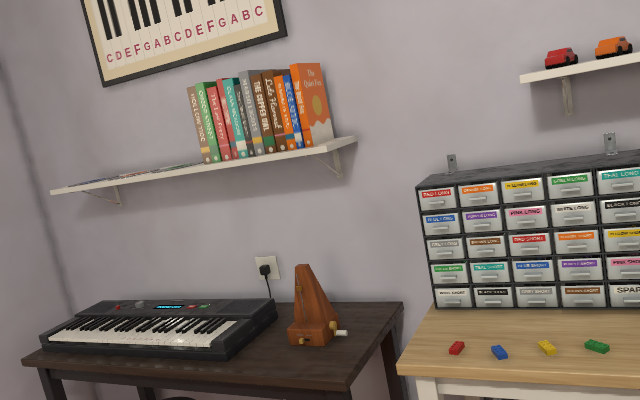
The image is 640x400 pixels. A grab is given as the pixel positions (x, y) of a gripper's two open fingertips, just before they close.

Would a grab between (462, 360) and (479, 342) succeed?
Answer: No

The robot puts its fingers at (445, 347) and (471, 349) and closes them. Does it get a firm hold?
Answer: Yes

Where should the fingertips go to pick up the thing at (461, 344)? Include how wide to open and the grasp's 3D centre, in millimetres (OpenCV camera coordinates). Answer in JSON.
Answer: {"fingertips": [[440, 350], [472, 350]], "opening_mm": 67, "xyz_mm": [293, 324, 1132]}

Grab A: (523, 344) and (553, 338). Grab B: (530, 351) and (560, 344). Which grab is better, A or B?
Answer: B

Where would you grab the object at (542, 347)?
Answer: [[537, 351], [557, 347]]

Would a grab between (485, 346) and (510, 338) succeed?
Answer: No

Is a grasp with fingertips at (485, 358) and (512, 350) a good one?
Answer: Yes

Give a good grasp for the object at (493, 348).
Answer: [[489, 355], [509, 351]]

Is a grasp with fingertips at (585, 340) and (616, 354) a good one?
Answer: Yes

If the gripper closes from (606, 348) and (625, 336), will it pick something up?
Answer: No

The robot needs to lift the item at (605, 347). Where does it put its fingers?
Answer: [[581, 345], [610, 353]]

